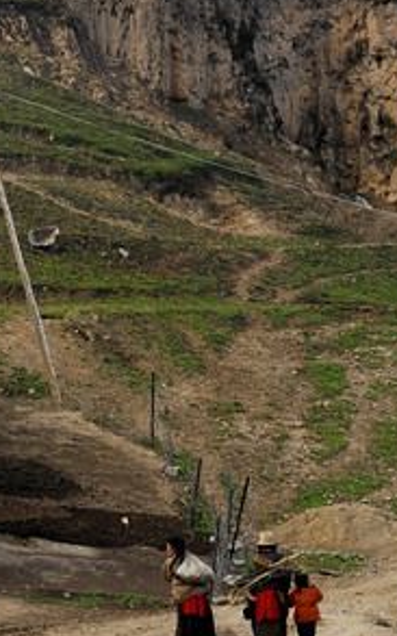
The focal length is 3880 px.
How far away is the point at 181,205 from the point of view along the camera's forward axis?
68.3 meters

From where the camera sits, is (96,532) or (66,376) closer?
(96,532)

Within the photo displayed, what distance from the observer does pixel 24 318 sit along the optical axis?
57.0m

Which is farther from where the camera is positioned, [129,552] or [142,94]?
[142,94]

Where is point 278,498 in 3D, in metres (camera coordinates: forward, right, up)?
(49.12, 1.02, -2.28)

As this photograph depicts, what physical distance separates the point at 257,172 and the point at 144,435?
2157 centimetres

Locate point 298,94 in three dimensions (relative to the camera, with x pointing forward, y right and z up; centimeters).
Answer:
(7718, 198, 444)

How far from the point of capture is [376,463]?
51251mm

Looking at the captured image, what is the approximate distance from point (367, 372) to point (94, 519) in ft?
38.8

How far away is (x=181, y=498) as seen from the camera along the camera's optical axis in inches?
1890

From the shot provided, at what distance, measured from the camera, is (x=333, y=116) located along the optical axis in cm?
7679

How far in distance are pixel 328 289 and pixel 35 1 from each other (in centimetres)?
1564

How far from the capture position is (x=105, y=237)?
64.2 m

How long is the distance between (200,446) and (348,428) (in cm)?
277

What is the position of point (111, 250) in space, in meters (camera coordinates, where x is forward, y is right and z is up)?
(63.60, -1.42, 1.10)

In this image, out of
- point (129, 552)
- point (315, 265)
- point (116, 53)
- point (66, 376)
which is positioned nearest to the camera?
point (129, 552)

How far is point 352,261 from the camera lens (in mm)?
65785

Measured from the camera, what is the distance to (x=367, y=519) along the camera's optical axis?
45865 millimetres

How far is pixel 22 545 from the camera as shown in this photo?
4470cm

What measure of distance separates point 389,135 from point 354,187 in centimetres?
135

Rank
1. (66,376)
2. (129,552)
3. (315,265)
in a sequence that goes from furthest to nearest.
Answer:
1. (315,265)
2. (66,376)
3. (129,552)

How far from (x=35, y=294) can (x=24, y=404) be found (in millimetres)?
7966
